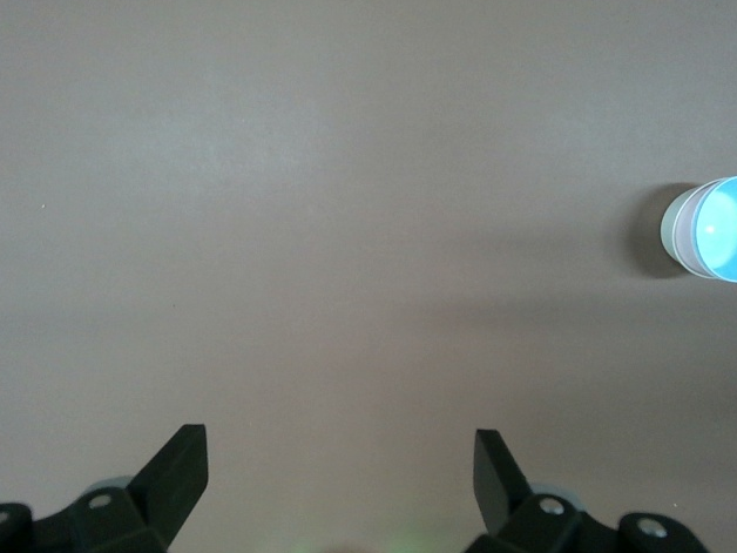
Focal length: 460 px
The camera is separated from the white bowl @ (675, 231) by 0.526 m.
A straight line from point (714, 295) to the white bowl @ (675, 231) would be 0.126 m long.
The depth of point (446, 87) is 0.547 m.
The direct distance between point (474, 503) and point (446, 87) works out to 0.562 m.
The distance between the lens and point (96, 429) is 0.643 m.
